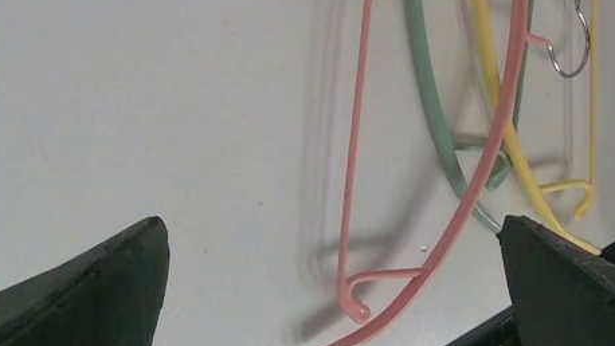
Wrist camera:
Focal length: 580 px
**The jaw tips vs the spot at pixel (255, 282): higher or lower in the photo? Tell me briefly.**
The jaw tips are higher in the photo.

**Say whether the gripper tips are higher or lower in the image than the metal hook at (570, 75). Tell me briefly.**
The gripper tips are lower in the image.

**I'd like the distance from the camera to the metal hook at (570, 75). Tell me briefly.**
42.5 centimetres.

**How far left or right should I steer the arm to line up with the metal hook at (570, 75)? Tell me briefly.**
Probably 17.1 centimetres to the right.

